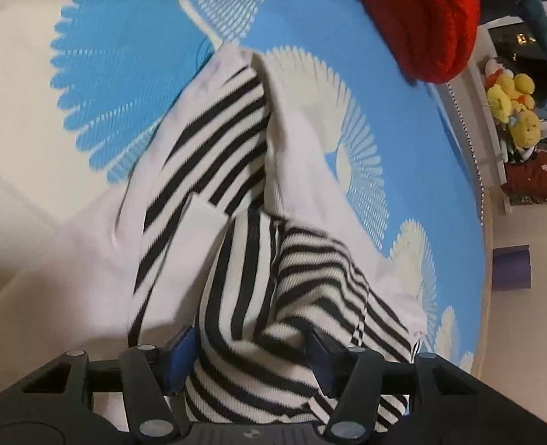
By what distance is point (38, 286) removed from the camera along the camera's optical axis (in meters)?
0.13

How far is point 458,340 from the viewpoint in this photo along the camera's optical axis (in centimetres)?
73.0

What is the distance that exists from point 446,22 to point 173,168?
574 mm

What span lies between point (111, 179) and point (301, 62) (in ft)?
0.81

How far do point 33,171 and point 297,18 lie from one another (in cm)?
33.1

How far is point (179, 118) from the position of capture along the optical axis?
187mm

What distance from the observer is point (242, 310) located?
190mm

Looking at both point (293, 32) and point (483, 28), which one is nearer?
point (293, 32)

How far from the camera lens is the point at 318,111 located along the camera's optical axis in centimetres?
33.2

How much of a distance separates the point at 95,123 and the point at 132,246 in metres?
0.07

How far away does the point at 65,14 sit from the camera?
0.466 ft

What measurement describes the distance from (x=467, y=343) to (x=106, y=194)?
100.5 cm

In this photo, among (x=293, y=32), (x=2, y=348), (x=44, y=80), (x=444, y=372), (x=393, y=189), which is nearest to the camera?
(x=444, y=372)

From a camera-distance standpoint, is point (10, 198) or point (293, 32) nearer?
point (10, 198)

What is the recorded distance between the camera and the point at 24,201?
0.417 feet

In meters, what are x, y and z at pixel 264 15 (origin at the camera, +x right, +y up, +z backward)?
(-0.006, 0.213, -0.285)

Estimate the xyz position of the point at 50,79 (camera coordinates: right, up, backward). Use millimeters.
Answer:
(-123, 86, -139)

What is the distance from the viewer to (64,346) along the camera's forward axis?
131mm

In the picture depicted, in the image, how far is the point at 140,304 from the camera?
0.17 meters

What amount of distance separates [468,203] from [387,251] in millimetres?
736

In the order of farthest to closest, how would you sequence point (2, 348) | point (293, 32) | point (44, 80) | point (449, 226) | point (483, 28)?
point (483, 28)
point (449, 226)
point (293, 32)
point (44, 80)
point (2, 348)

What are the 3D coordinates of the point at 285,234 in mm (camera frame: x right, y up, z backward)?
(8, -8, -223)
